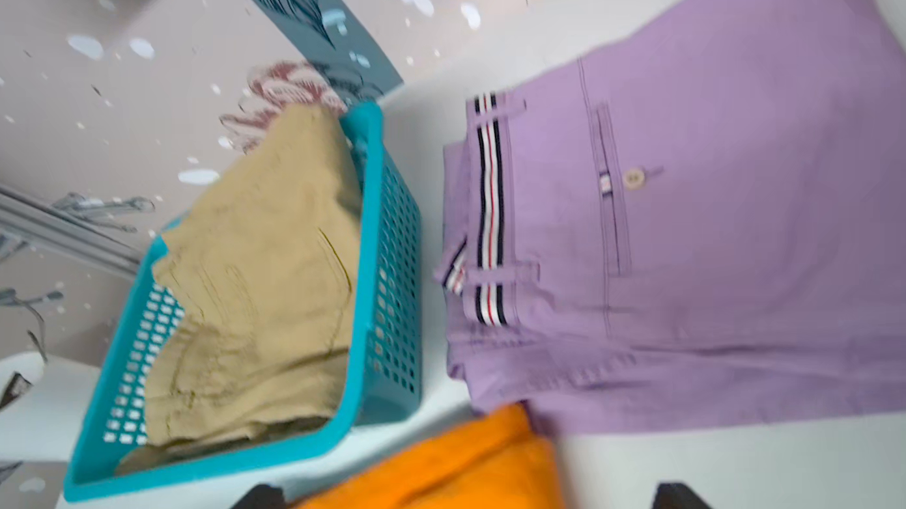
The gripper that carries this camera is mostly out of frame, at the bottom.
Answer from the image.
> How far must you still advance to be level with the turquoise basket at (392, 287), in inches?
That'd be 8.3 inches.
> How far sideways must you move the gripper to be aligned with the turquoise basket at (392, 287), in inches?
It's 2.0 inches left.
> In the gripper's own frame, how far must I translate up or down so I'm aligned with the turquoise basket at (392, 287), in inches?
Shift 2.8 inches down.
